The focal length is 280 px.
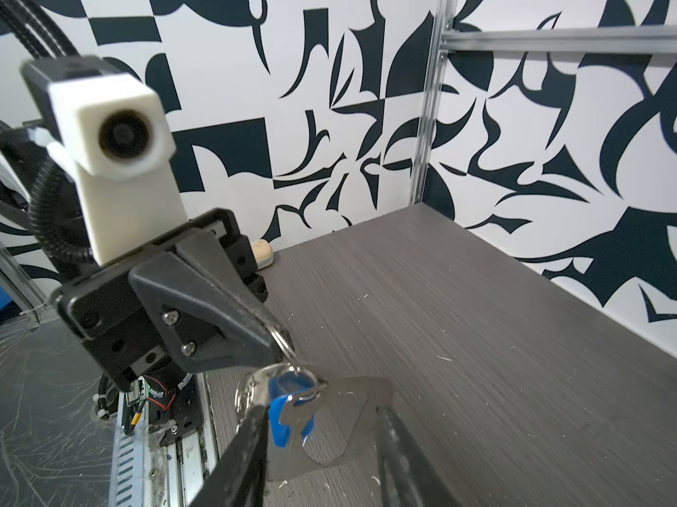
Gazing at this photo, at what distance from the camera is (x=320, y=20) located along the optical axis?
599mm

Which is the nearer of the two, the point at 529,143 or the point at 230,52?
the point at 230,52

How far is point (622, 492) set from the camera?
35.8 cm

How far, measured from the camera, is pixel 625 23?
1.561 ft

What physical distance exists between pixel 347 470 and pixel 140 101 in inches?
16.61

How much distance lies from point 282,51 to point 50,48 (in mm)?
556

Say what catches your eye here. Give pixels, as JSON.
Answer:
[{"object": "keyring", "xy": [368, 391]}]

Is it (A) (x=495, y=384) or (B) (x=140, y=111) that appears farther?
(A) (x=495, y=384)

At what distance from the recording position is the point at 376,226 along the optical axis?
32.41 inches

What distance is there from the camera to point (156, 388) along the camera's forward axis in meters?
0.417

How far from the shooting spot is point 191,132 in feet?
1.886

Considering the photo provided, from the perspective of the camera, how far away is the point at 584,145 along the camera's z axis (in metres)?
0.564

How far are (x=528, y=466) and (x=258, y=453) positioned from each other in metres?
0.443

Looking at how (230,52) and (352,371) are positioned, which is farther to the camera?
(230,52)

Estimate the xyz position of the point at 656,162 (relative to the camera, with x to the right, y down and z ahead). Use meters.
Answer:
(0.513, -0.138, 0.493)

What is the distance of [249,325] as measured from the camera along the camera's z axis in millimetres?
119

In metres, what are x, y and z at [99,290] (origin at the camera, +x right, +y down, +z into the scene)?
(-0.109, 0.016, 0.123)

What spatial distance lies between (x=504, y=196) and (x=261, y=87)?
2.030 ft
